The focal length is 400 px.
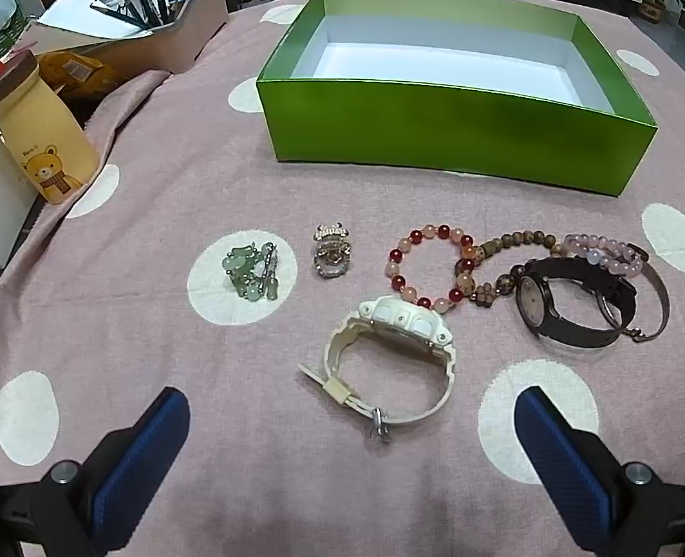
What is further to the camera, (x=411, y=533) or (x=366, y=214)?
(x=366, y=214)

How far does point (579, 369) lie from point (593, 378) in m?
0.011

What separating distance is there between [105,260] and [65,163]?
0.374ft

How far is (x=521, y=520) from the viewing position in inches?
6.18

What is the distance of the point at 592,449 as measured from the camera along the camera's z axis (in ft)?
0.241

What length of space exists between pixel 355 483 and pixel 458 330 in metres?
0.100

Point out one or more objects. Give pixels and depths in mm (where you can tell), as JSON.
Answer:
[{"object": "cream plastic watch", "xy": [391, 360], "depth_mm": 209}, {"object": "round pink polka-dot worktop", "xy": [145, 171], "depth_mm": 305}, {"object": "green stone charm", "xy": [251, 271], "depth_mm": 232}, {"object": "dark leather watch", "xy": [572, 306], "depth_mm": 214}, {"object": "silver ring", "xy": [331, 251]}, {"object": "open green cardboard box", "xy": [454, 125], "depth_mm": 236}]

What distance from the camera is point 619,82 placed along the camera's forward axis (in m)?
0.234

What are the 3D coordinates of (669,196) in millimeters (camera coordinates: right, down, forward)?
(286, -72, 253)

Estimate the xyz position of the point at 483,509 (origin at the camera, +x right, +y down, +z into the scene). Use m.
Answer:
(0.069, 0.115, 0.163)

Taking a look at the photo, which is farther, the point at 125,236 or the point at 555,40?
the point at 555,40

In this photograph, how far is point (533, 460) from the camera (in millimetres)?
93

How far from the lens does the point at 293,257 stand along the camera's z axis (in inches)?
9.75

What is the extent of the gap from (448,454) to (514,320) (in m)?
0.086

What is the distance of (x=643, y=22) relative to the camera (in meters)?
1.471

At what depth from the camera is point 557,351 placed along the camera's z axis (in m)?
0.201

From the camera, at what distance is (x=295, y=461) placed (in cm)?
18.4

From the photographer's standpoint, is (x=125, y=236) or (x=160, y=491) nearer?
(x=160, y=491)
